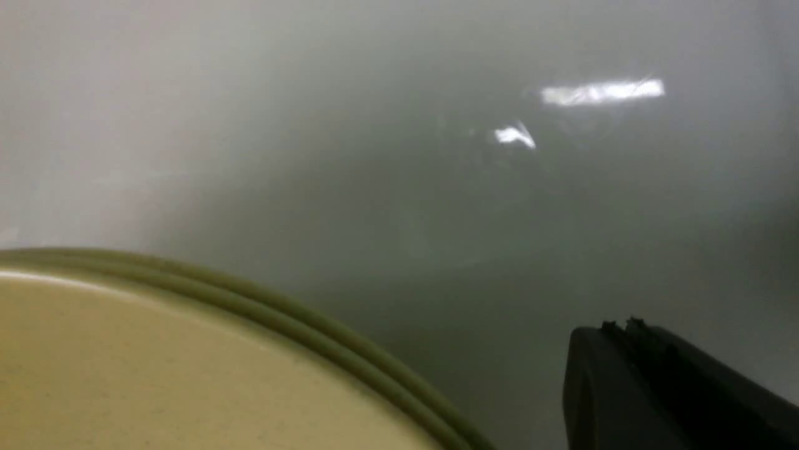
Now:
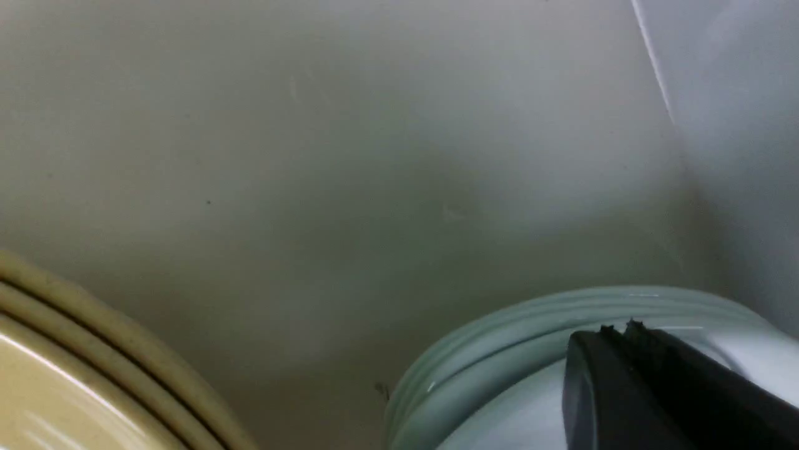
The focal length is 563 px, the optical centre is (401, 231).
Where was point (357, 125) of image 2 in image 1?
hidden
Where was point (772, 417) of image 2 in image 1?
on the gripper
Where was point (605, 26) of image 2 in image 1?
out of view
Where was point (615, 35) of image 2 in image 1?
out of view
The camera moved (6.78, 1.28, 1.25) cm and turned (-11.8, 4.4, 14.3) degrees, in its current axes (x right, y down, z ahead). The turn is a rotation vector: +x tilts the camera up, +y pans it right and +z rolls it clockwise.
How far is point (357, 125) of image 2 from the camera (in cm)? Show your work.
In image 1: hidden, so can't triangulate
Estimated depth ~ 16.8 cm
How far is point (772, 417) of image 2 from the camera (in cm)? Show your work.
In image 1: it moves with the camera, so can't triangulate
Estimated depth ~ 8.8 cm
